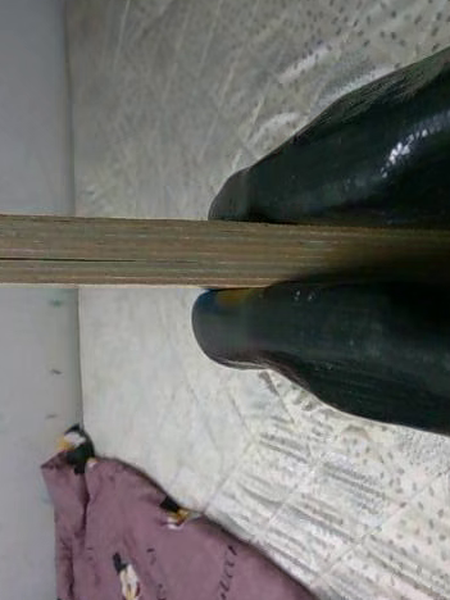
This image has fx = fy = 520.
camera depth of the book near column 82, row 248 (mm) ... 71
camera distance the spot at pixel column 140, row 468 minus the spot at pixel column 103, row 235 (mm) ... 1005
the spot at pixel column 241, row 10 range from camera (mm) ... 723
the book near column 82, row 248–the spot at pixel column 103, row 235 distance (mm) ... 3
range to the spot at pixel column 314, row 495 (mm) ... 635
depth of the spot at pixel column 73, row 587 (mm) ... 1314
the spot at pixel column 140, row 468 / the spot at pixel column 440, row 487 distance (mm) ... 718
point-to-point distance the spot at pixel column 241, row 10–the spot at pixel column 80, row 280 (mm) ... 762
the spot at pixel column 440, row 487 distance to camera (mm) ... 491
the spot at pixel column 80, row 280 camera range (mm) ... 74
